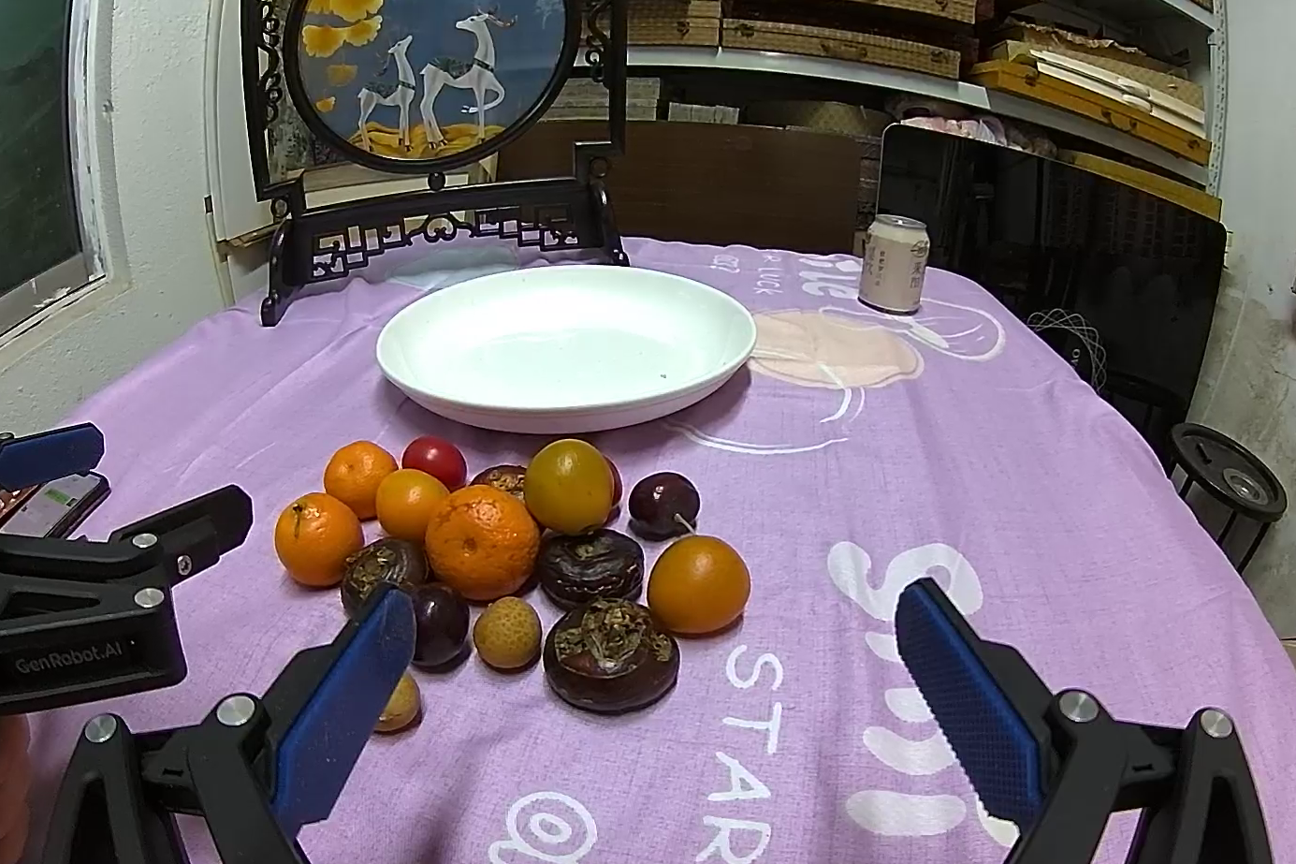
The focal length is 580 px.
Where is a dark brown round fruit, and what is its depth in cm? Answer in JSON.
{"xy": [591, 564], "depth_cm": 20.9}
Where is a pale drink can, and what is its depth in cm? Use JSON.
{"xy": [898, 243], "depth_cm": 49.6}
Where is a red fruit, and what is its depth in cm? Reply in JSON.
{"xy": [430, 455], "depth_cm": 25.9}
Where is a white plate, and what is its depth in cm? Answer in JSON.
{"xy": [571, 345], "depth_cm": 41.4}
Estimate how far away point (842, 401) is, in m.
0.363
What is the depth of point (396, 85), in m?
0.463
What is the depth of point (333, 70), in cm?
42.8
